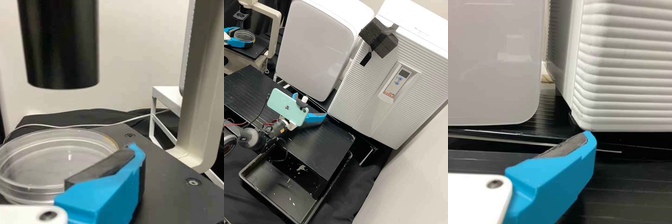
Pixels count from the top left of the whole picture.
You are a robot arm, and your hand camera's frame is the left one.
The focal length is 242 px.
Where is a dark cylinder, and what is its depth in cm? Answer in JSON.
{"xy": [60, 44], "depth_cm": 12.8}
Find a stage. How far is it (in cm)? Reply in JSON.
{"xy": [173, 200], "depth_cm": 16.9}
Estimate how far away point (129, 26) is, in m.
0.792
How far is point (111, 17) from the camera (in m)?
0.767
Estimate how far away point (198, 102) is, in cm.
23.1
